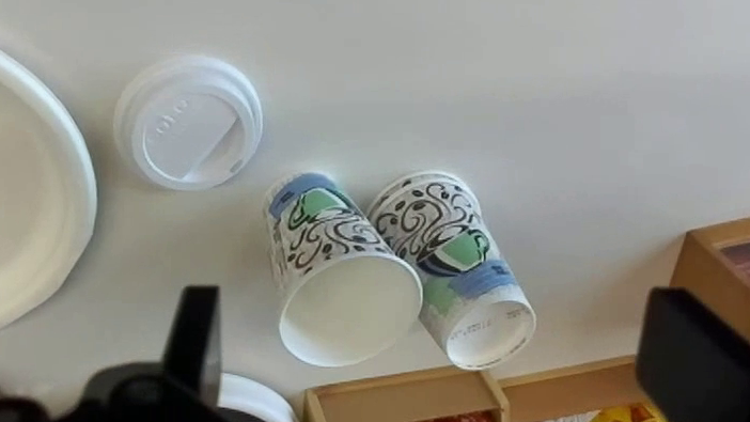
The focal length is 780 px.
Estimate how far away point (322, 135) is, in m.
0.52
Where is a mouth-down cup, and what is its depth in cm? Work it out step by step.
Location: (447, 241)
Endpoints: (406, 176), (498, 361)
Size in pixels = √((498 - 406)² + (361 - 176)²) = 207 px
Real size ≈ 14.0 cm
Distance from the camera = focal length · real size / size in pixels = 780 · 14.0 / 207 = 52.8 cm
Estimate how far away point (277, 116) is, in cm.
50.0
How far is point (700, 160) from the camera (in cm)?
61.2
